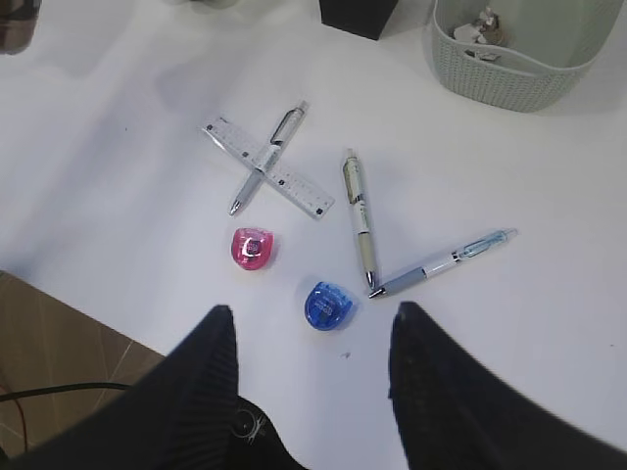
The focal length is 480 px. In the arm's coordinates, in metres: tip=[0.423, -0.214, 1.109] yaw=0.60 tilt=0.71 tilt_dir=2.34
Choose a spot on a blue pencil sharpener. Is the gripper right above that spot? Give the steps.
Blue pencil sharpener: pixel (327, 305)
Spot straight below the gripper: (355, 340)
Error right in the picture ≈ -0.024 m
Error up in the picture ≈ 0.030 m
Picture right, in the arm's axes = (cos(yaw), sin(yaw)) = (cos(0.60), sin(0.60)) = (0.825, 0.565)
Picture up, in the arm's axes = (-sin(yaw), cos(yaw)) = (-0.565, 0.825)
Move = error right × picture right + error up × picture up = -0.024 × (0.825, 0.565) + 0.030 × (-0.565, 0.825) = (-0.037, 0.011) m
Goal = tip + move = (0.423, -0.214) + (-0.037, 0.011) = (0.386, -0.203) m
Length of the move = √((-0.037)² + 0.011²) = 0.039 m
Lined up (within 0.02 m)? 0.039 ≥ 0.02, so no
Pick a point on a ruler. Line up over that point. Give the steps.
Ruler: pixel (229, 137)
Spot straight below the gripper: (355, 340)
Error right in the picture ≈ -0.129 m
Error up in the picture ≈ 0.212 m
Picture right, in the arm's axes = (cos(yaw), sin(yaw)) = (cos(0.60), sin(0.60)) = (0.825, 0.565)
Picture up, in the arm's axes = (-sin(yaw), cos(yaw)) = (-0.565, 0.825)
Move = error right × picture right + error up × picture up = -0.129 × (0.825, 0.565) + 0.212 × (-0.565, 0.825) = (-0.226, 0.102) m
Goal = tip + move = (0.423, -0.214) + (-0.226, 0.102) = (0.197, -0.112) m
Length of the move = √((-0.226)² + 0.102²) = 0.248 m
Lined up already (within 0.02 m)? 0.248 ≥ 0.02, so no
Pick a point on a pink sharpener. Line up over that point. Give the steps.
Pink sharpener: pixel (251, 249)
Spot straight below the gripper: (355, 340)
Error right in the picture ≈ -0.098 m
Error up in the picture ≈ 0.085 m
Picture right, in the arm's axes = (cos(yaw), sin(yaw)) = (cos(0.60), sin(0.60)) = (0.825, 0.565)
Picture up, in the arm's axes = (-sin(yaw), cos(yaw)) = (-0.565, 0.825)
Move = error right × picture right + error up × picture up = -0.098 × (0.825, 0.565) + 0.085 × (-0.565, 0.825) = (-0.129, 0.015) m
Goal = tip + move = (0.423, -0.214) + (-0.129, 0.015) = (0.294, -0.199) m
Length of the move = √((-0.129)² + 0.015²) = 0.130 m
Lined up already (within 0.02 m)? 0.130 ≥ 0.02, so no
